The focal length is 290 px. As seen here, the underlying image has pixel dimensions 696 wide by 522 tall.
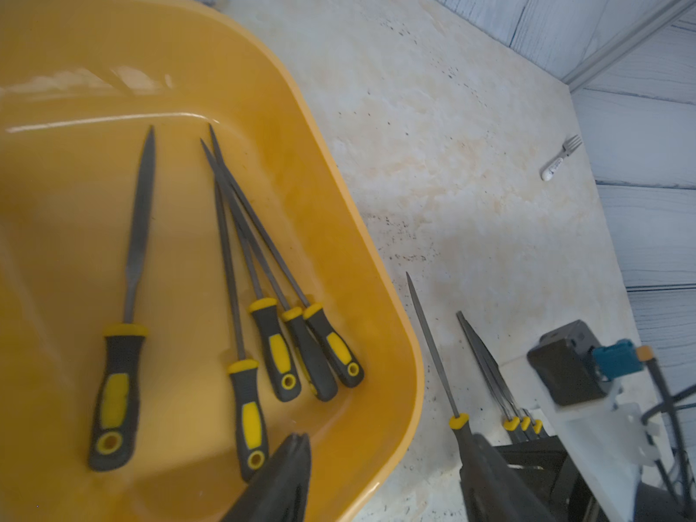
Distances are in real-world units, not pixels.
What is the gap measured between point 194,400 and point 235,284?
64 millimetres

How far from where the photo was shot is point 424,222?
0.295 meters

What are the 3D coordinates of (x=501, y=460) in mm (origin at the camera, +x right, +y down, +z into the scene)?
(41, 49, 72)

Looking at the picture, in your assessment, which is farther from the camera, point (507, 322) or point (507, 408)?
point (507, 322)

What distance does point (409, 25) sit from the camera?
371 millimetres

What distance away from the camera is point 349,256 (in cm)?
18.2

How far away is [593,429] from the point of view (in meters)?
0.128

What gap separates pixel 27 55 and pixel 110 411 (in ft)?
0.495

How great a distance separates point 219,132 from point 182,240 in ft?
0.253

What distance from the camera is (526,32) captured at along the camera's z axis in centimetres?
50.7

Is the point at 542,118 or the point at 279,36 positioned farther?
the point at 542,118

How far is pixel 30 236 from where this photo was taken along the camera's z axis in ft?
0.509

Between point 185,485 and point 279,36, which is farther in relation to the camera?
point 279,36

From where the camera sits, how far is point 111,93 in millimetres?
176

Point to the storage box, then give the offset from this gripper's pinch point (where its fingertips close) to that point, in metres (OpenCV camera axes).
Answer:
[62, 225], offset (-0.151, -0.070, 0.069)

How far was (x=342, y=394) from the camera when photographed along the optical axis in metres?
0.202

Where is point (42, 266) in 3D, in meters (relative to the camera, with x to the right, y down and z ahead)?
(-0.145, 0.003, 0.154)

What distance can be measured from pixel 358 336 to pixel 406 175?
172mm
